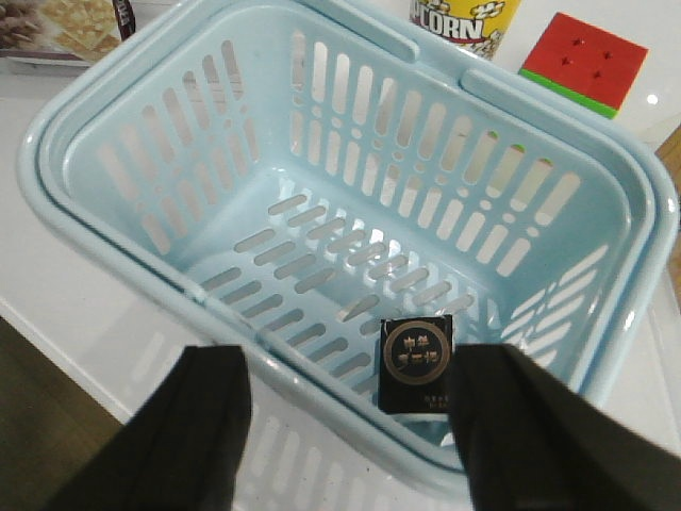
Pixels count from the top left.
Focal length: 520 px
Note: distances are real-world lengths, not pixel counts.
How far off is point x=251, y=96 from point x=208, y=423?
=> 351 millimetres
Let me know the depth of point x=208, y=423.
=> 86 millimetres
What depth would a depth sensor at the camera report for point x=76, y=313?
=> 426 millimetres
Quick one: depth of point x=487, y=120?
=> 325 millimetres
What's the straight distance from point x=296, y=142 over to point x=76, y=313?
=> 229 millimetres
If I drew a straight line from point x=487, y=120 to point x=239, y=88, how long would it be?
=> 184 millimetres
